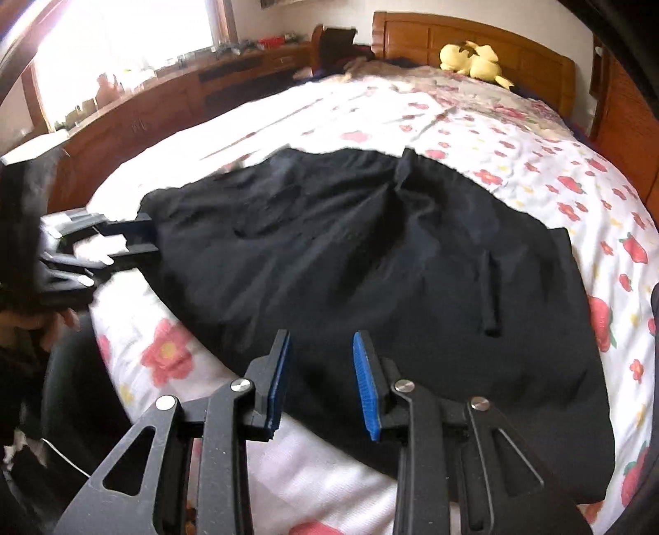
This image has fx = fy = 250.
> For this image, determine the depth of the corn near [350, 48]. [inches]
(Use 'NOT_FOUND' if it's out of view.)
NOT_FOUND
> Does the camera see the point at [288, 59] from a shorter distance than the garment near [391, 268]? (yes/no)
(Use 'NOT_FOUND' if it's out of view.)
No.
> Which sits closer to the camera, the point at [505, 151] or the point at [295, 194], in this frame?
point at [295, 194]
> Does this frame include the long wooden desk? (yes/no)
Yes.
